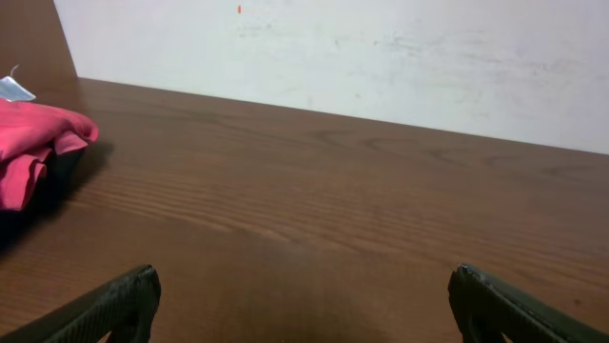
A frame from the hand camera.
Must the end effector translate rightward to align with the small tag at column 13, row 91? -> Nope
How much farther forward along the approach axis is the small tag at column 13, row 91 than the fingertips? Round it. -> ~0.28 m
